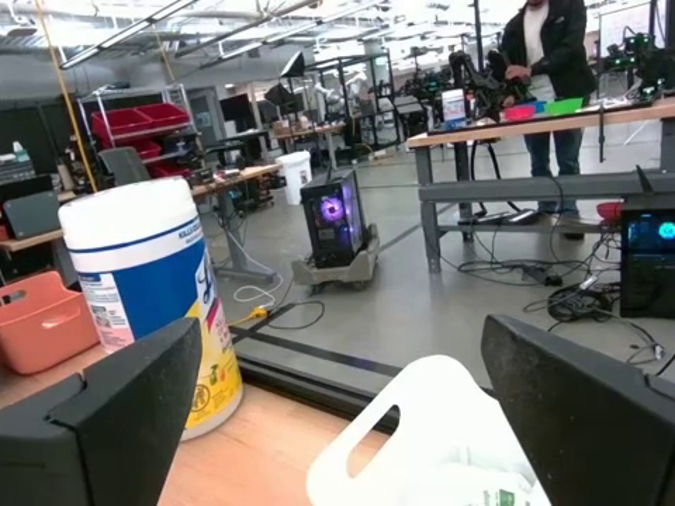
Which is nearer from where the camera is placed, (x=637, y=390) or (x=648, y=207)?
(x=637, y=390)

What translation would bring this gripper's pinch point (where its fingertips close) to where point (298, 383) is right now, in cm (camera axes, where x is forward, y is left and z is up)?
(31.2, 3.7, -10.2)

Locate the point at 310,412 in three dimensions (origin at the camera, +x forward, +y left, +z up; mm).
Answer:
(402, 25, -141)

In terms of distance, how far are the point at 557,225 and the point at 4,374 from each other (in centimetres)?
222.4

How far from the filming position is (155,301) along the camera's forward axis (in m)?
0.326

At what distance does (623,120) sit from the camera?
1.499 metres

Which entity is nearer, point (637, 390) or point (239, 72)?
point (637, 390)

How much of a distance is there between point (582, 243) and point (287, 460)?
98.26 inches

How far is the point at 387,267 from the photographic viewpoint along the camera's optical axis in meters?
2.577

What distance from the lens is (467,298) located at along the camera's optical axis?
207.4 centimetres

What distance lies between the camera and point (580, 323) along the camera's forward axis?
185.5 cm

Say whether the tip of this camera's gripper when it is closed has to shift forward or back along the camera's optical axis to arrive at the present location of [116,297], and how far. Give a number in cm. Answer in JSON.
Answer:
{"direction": "forward", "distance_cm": 21.0}

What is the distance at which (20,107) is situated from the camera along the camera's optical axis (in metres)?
2.981

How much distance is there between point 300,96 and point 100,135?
73.67 inches

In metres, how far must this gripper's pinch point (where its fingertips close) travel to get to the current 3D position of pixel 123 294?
0.261

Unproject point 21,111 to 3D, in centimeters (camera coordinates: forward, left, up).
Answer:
(298.8, 222.0, 99.6)

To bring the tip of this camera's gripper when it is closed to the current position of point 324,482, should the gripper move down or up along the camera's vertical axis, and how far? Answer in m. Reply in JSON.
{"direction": "down", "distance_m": 0.117}

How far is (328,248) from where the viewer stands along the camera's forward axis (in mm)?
2435

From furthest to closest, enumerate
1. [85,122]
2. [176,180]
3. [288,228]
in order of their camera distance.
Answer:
[288,228], [85,122], [176,180]

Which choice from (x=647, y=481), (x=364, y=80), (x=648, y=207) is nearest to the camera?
(x=647, y=481)

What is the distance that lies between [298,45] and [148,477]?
4.887 meters

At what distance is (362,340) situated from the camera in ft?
6.089

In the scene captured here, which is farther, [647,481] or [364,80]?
[364,80]

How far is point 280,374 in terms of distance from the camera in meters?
0.448

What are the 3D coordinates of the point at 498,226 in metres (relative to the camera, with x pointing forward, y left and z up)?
(2.233, -0.755, 0.123)

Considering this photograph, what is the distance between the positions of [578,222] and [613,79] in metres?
0.657

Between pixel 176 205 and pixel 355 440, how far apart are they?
0.204 metres
